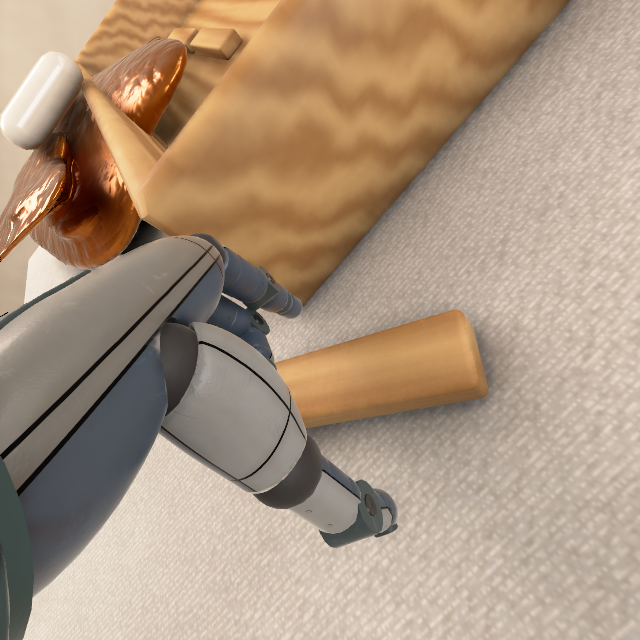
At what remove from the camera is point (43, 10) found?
1.495 meters

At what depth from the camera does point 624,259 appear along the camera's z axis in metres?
0.161

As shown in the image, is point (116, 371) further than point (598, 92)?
No

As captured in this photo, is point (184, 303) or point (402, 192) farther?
point (402, 192)

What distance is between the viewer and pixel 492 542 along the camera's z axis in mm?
149

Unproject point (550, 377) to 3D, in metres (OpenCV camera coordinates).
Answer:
(0.103, 0.026, 0.160)

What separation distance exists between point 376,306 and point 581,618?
0.164 metres

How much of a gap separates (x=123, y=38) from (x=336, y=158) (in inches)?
36.97

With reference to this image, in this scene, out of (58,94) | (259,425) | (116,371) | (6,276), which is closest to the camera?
(116,371)

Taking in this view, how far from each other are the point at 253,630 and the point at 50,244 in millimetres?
651

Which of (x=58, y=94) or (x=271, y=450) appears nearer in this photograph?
(x=271, y=450)

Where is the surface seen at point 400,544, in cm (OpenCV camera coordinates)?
(3.8, 10.6, 16.8)

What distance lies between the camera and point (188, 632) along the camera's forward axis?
0.215 m

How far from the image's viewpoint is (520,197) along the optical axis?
0.202 metres

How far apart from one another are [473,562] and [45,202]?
52.0 cm

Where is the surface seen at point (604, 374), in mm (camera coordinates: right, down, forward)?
(119, 23, 149)

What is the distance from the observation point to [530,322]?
0.569 ft

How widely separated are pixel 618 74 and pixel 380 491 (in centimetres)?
25.3

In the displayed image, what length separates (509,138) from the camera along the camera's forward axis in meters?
0.221

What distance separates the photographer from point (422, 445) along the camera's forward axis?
0.180 metres

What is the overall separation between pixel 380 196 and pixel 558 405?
16.2 cm

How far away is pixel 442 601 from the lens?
151 millimetres

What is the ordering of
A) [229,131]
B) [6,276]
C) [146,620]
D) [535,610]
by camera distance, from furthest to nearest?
[6,276] → [146,620] → [229,131] → [535,610]
